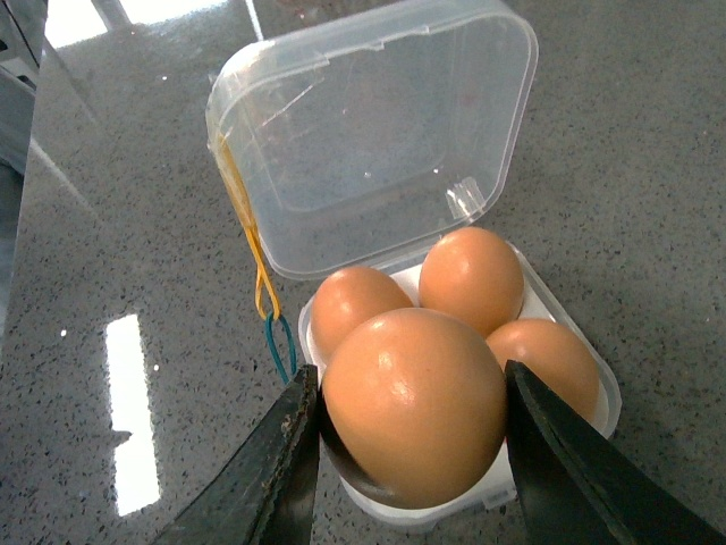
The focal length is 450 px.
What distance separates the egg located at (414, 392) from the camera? approximately 0.083 metres
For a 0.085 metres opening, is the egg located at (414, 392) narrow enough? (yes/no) yes
